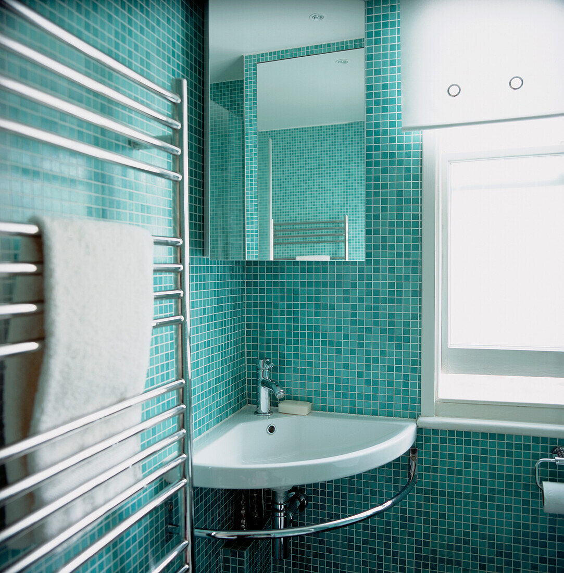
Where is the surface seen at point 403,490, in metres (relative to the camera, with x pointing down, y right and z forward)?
(0.61, 0.36, 1.36)

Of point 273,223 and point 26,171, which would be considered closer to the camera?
point 26,171

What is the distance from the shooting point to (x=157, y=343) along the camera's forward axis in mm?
1159

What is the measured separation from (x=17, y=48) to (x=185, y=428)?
2.72 ft

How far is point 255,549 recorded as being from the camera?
5.03 ft

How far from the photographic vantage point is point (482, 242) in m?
1.58

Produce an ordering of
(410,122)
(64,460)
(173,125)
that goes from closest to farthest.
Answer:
1. (64,460)
2. (173,125)
3. (410,122)

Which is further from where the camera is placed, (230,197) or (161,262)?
(230,197)

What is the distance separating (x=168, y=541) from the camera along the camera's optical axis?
119 centimetres

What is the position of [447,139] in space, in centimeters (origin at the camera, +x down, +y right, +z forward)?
(-51, 57, 157)

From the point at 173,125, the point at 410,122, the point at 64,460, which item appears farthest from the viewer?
the point at 410,122

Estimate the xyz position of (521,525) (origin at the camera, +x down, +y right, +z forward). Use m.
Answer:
(0.77, 0.77, 1.46)

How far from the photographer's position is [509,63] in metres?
1.32

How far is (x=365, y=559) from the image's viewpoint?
159cm

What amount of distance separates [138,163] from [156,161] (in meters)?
0.23

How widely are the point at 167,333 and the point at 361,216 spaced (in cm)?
72

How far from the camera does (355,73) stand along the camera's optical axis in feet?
4.72

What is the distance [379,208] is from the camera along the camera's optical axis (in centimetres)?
154

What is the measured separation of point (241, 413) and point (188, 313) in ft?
2.16

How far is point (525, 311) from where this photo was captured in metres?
1.55

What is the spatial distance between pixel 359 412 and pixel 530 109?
3.58ft

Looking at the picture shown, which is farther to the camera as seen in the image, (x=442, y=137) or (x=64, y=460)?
(x=442, y=137)

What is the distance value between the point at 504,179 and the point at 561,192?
0.18 metres
